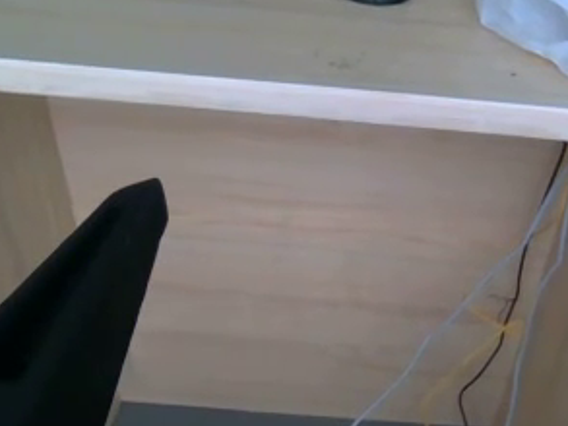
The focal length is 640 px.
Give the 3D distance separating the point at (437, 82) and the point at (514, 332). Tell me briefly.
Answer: Around 73.1 centimeters.
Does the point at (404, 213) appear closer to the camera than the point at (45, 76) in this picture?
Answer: no
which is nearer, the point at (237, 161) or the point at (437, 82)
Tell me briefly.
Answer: The point at (437, 82) is nearer the lens.
